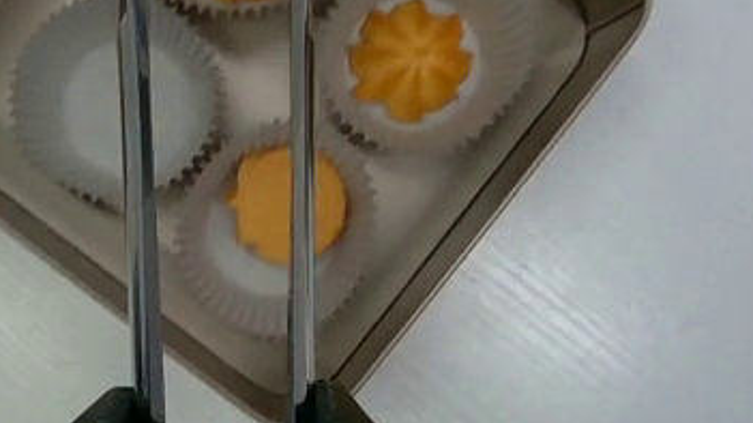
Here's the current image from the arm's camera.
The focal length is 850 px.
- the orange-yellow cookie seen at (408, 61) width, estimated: 0.040 m.
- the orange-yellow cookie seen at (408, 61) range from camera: 0.296 m.
